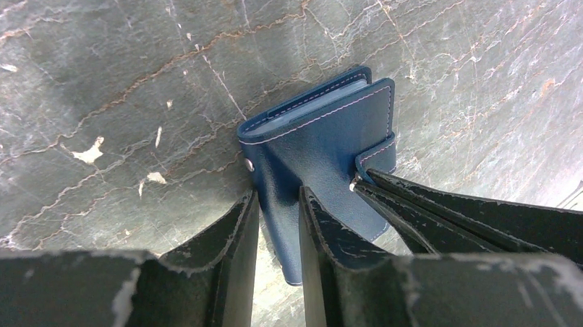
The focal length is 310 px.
Estimate the camera's range to the wallet. (Unit: meters)
0.14 metres
